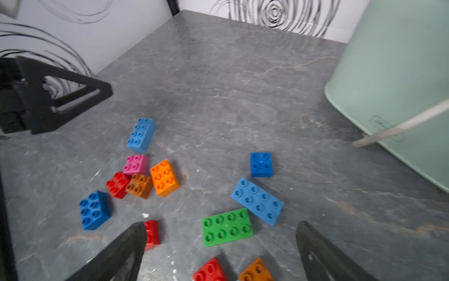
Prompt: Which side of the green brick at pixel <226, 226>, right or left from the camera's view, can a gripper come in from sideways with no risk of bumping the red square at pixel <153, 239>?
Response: right

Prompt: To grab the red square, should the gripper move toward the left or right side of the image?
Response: left

